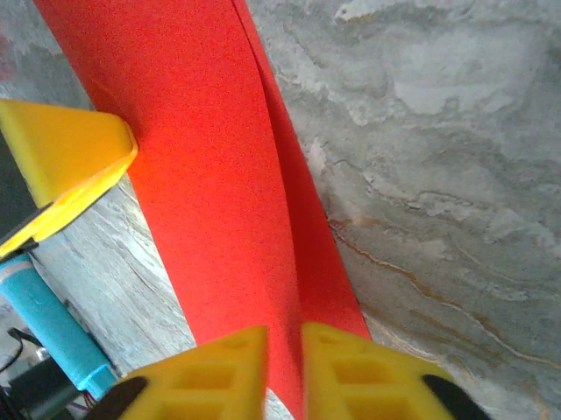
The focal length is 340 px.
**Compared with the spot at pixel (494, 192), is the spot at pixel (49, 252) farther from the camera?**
Yes

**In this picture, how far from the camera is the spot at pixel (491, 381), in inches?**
3.3

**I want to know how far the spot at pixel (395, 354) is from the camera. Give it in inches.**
2.8

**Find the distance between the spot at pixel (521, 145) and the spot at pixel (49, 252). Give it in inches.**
14.3

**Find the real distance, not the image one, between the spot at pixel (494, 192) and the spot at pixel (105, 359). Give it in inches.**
14.6

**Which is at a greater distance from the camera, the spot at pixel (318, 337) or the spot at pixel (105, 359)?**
spot at pixel (105, 359)

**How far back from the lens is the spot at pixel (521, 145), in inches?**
2.4

